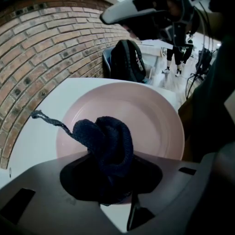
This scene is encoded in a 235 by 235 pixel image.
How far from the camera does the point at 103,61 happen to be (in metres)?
0.622

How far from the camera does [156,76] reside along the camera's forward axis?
5.370ft

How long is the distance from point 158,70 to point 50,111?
1.860 metres

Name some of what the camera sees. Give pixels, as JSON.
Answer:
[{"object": "single loose strand", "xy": [50, 121]}, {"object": "cloth", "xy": [107, 140]}]

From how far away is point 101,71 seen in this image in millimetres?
670

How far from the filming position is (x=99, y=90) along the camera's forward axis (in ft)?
0.613

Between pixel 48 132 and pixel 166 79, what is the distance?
236.4cm

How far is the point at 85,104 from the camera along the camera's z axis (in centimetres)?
17.9

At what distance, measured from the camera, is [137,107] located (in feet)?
0.570

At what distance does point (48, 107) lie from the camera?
0.747 ft

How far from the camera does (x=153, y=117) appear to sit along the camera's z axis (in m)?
0.152

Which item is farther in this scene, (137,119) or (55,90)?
(55,90)

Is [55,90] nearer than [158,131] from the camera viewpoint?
No

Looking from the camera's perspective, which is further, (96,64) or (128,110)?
(96,64)

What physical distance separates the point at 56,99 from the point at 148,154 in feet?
1.346

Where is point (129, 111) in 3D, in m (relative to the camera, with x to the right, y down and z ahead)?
(0.029, -0.014, 0.174)

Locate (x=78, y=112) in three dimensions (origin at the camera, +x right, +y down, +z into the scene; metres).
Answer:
(-0.106, -0.014, 0.169)

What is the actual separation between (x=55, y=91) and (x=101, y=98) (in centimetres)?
34.3
